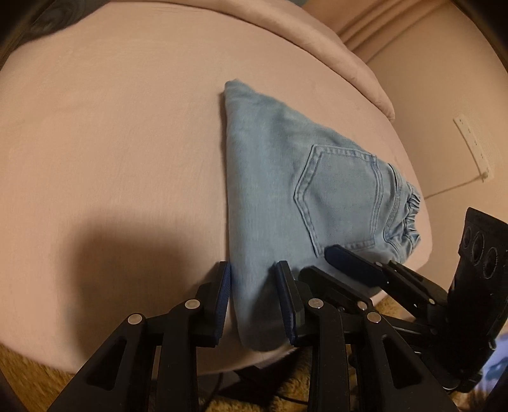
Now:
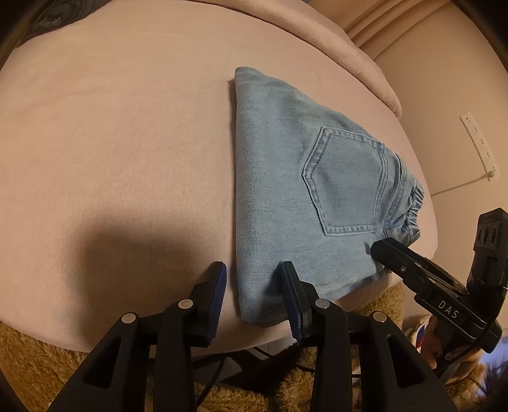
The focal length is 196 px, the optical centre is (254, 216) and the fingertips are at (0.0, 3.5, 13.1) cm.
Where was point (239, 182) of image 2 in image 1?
[232, 209]
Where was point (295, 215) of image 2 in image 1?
[288, 241]
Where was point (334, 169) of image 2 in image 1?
[327, 189]
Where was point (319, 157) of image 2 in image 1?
[311, 178]
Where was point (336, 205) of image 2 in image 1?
[330, 226]
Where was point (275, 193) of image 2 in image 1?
[268, 220]
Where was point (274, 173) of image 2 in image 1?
[266, 200]
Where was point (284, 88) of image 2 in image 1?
[274, 107]
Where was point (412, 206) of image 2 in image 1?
[409, 213]
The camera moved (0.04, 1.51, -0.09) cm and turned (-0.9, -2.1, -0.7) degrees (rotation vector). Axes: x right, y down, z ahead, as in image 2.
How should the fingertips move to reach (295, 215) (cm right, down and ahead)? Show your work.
In image 1: (288, 241)
Lens distortion: too large to triangulate
Depth by eye ≈ 15.1 cm
Right of the camera = (x − centre x) × depth ÷ focal length = (295 − 254) × 15.1 ÷ 196 = 3.2 cm
Down from the camera = (y − centre y) × depth ÷ focal length = (215 − 216) × 15.1 ÷ 196 = -0.1 cm
From the fingertips = (right, down, depth) − fingertips = (3.2, -0.1, 15.1) − (0.0, 3.5, 13.1) = (3.2, -3.6, 2.0) cm
Between the fingers? no
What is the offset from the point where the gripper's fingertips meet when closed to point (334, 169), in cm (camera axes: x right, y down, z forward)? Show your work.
In image 1: (327, 189)
Lens distortion: too large to triangulate
Depth by eye ≈ 17.0 cm
Right of the camera ≈ 7.5 cm
Down from the camera ≈ -4.4 cm
From the fingertips = (right, down, depth) − fingertips = (7.5, -4.4, 17.0) − (0.0, 3.5, 13.1) = (7.5, -7.9, 3.9) cm
Between the fingers? no
